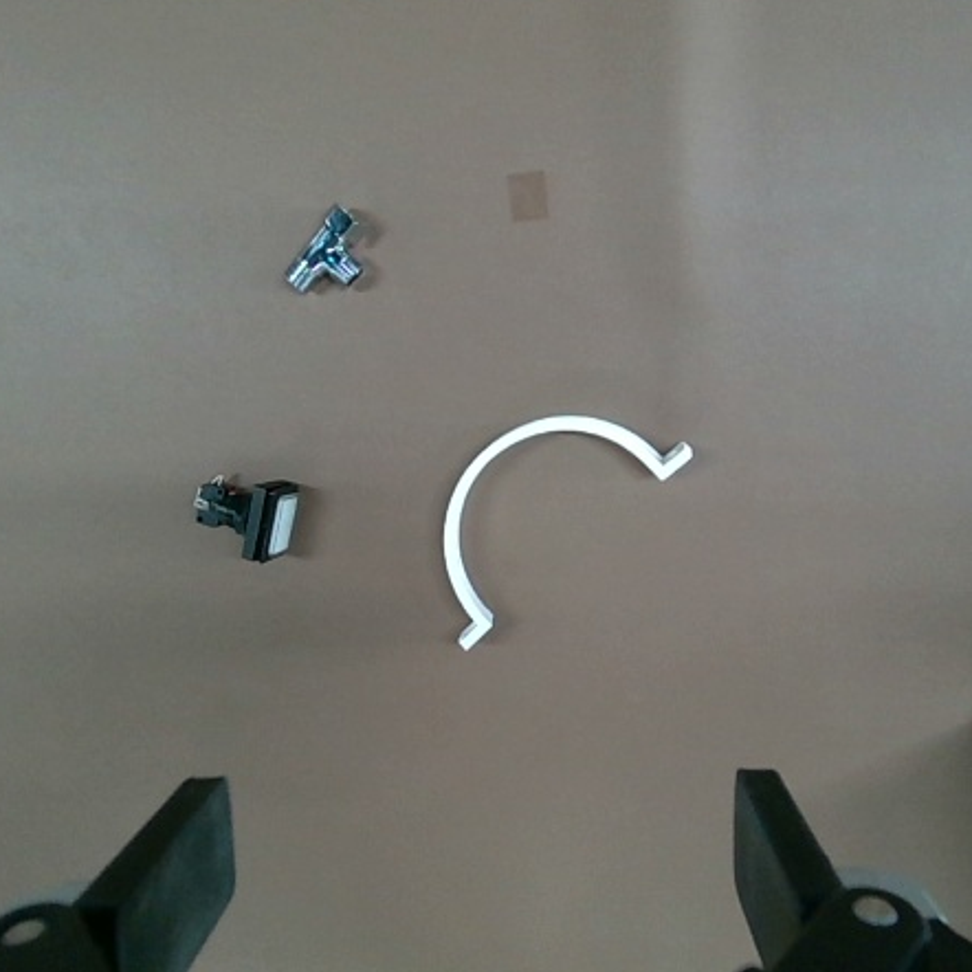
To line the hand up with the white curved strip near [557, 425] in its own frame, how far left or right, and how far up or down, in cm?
2.0 centimetres to the right / 5.6 centimetres up
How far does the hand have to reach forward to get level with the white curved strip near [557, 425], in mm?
400 millimetres
